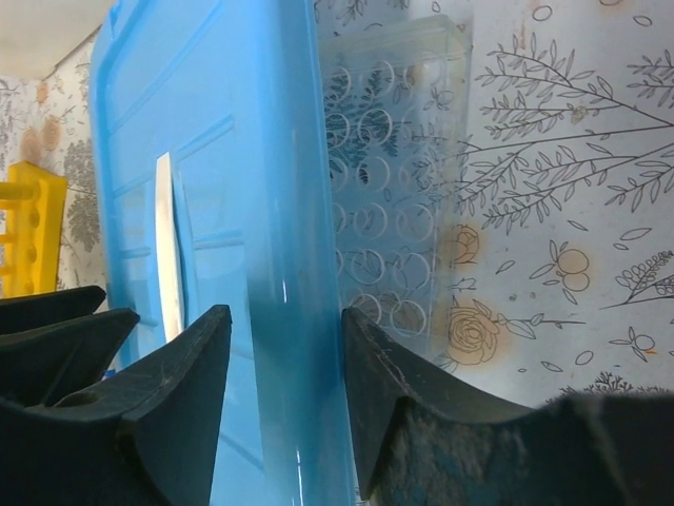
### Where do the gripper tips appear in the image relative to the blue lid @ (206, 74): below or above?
below

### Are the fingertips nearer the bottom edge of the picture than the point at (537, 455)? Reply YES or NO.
NO

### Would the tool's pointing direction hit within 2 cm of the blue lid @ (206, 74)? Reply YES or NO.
NO

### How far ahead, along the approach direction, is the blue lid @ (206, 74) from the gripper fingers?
9.0 cm

